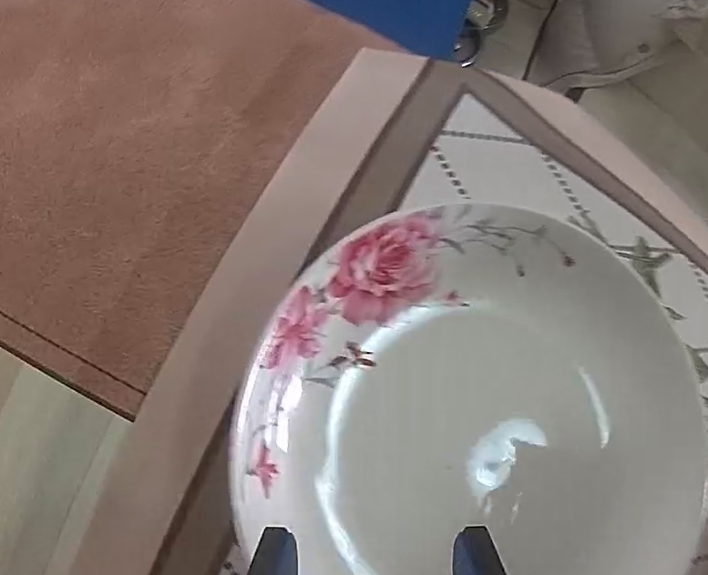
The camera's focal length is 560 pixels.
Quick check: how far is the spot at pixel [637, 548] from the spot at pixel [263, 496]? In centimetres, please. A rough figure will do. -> 16 cm
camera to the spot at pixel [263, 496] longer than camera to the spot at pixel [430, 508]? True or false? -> false
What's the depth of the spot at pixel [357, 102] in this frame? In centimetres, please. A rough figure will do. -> 24 cm
